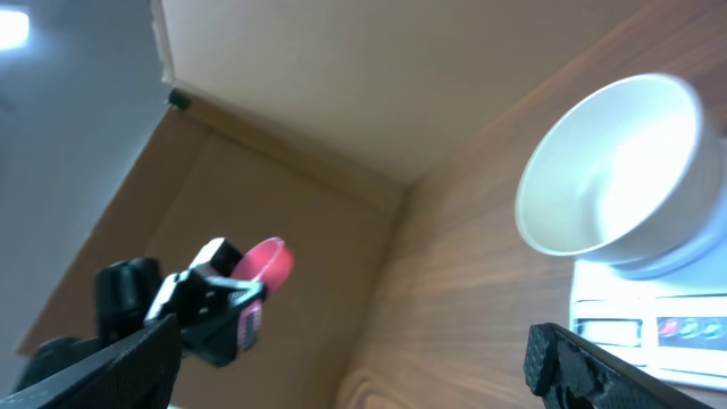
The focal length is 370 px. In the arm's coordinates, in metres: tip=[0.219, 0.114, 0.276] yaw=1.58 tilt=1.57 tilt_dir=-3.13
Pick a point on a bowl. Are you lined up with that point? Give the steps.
Bowl: at (615, 170)
Spot straight below the gripper: below the image
Gap right in the image ≈ 0.073 m
Gap up in the image ≈ 0.276 m
Image right, in the arm's axes = (cos(yaw), sin(yaw)) = (cos(1.58), sin(1.58)) = (-0.009, 1.000)
Image up, in the arm's axes = (-sin(yaw), cos(yaw)) = (-1.000, -0.009)
Move = gap right × image right + gap up × image up = 0.073 × (-0.009, 1.000) + 0.276 × (-1.000, -0.009) = (-0.277, 0.071) m
Goal = tip + move = (0.219, 0.114) + (-0.277, 0.071) = (-0.058, 0.185) m
Length of the move = √((-0.277)² + 0.071²) = 0.286 m
Lined up (within 0.02 m)? 0.286 ≥ 0.02, so no
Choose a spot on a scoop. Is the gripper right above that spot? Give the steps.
Scoop: at (267, 261)
Spot straight below the gripper: below the image
Gap right in the image ≈ -0.203 m
Gap up in the image ≈ 0.295 m
Image right, in the arm's axes = (cos(yaw), sin(yaw)) = (cos(1.58), sin(1.58)) = (-0.009, 1.000)
Image up, in the arm's axes = (-sin(yaw), cos(yaw)) = (-1.000, -0.009)
Move = gap right × image right + gap up × image up = -0.203 × (-0.009, 1.000) + 0.295 × (-1.000, -0.009) = (-0.293, -0.206) m
Goal = tip + move = (0.219, 0.114) + (-0.293, -0.206) = (-0.074, -0.092) m
Length of the move = √((-0.293)² + (-0.206)²) = 0.358 m
Lined up (within 0.02 m)? 0.358 ≥ 0.02, so no
